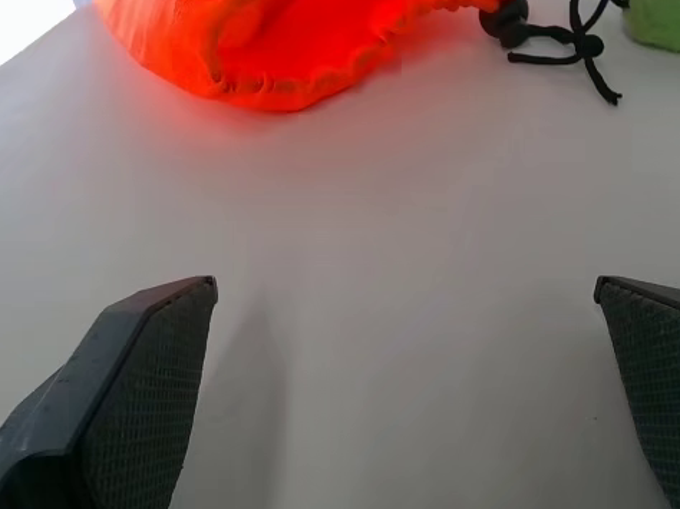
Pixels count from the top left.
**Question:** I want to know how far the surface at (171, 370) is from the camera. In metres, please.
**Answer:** 0.081 metres

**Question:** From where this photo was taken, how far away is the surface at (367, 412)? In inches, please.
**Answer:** 3.9 inches

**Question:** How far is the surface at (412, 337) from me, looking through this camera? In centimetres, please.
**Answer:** 11.0 centimetres

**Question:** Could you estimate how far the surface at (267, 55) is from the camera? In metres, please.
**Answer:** 0.183 metres

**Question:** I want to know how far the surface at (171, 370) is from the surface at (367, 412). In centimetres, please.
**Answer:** 3.6 centimetres

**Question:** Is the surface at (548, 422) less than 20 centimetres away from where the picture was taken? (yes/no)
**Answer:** Yes

